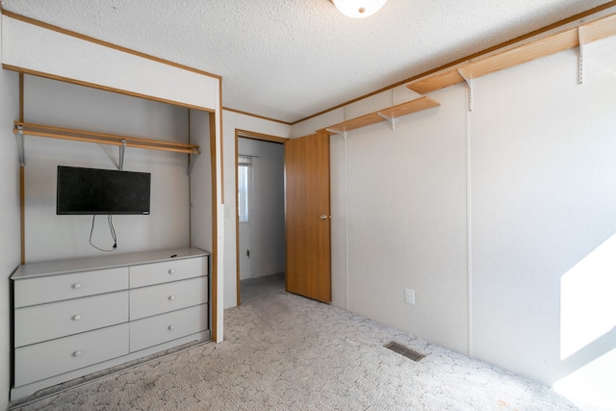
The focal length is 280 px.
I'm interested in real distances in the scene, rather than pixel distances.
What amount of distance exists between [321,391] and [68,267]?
2.05 metres

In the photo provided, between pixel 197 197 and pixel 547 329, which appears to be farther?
pixel 197 197

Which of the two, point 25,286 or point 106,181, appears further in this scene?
point 106,181

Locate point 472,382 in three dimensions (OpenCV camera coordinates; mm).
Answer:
(1134, 1224, 1917)

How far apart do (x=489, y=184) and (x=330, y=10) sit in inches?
66.1

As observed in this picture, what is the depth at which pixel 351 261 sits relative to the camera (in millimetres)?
3205

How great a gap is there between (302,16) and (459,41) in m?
1.20

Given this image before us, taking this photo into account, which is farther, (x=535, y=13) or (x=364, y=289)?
(x=364, y=289)

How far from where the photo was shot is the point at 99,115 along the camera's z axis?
2.55 meters

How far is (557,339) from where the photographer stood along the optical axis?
1.82 meters

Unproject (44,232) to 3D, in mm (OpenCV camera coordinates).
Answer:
(-2140, 219, 2256)

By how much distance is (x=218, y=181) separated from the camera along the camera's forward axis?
255 centimetres

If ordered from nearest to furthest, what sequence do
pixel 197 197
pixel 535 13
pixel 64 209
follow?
pixel 535 13
pixel 64 209
pixel 197 197

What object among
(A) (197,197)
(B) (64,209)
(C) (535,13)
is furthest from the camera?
(A) (197,197)

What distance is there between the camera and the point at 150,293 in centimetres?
230

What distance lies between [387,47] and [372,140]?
1.00 metres

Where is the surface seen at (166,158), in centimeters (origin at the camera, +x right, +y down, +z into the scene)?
(-148, -49, 291)

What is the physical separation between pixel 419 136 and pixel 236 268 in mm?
2599

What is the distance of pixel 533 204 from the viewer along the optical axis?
76.0 inches

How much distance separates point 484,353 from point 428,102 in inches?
80.9

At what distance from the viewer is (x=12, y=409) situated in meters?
1.69

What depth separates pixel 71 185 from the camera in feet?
6.97

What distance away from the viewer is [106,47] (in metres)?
2.04
